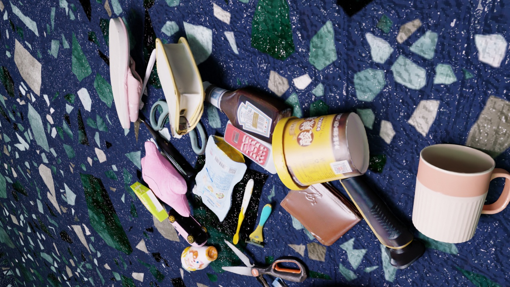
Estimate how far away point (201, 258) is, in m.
0.89
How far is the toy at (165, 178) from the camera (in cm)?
88.7
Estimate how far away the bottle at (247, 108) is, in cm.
67.4
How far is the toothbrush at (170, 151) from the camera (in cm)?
87.7
